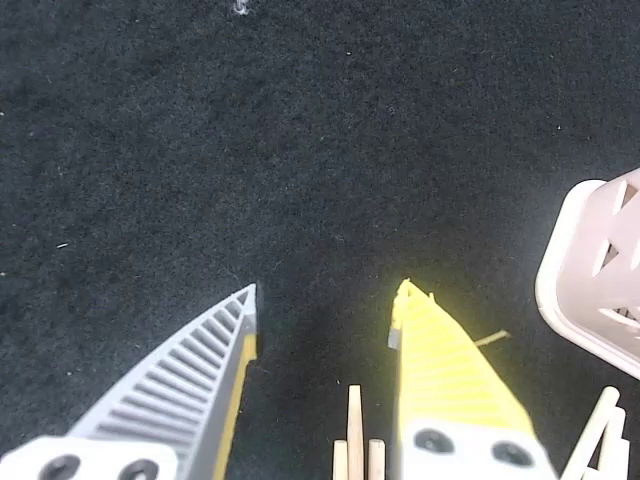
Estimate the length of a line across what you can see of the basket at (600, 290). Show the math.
Physical size ≈ 7.3 cm
Opposite edges: (587, 181), (587, 350)
Size in pixels = 350 − 181 = 169 px
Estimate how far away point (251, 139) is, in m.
0.183
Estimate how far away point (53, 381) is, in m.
0.149
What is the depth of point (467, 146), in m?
0.200
